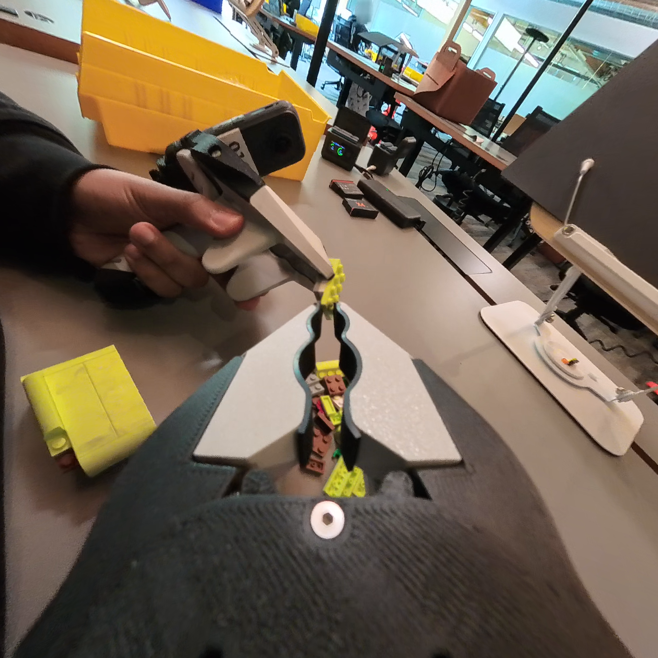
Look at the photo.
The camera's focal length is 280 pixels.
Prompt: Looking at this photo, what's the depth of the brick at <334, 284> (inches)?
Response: Somewhere near 6.1 in.

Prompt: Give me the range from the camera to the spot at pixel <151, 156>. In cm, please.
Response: 35.6 cm from the camera.

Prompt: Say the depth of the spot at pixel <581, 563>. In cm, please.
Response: Roughly 21.3 cm.

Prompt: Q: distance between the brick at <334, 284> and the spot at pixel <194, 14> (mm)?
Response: About 1550 mm.

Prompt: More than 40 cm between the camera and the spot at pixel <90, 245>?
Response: no

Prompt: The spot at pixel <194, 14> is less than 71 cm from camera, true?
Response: no

